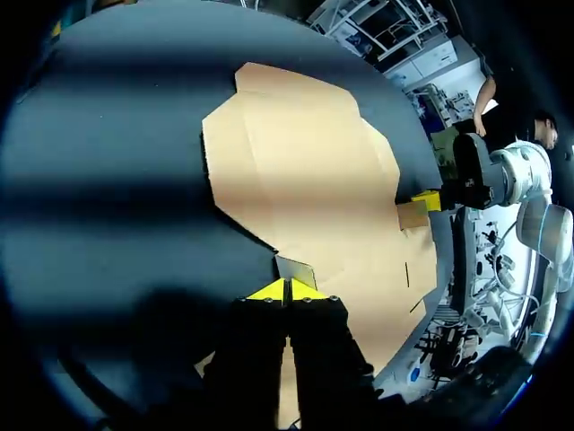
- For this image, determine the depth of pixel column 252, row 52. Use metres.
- ~0.16 m
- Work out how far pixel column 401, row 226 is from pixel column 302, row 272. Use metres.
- ~0.18 m
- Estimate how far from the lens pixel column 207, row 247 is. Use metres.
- ~0.11 m
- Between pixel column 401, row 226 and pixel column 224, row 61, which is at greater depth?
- pixel column 401, row 226
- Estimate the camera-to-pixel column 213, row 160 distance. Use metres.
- ~0.11 m
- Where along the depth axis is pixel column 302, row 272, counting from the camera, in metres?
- ~0.12 m
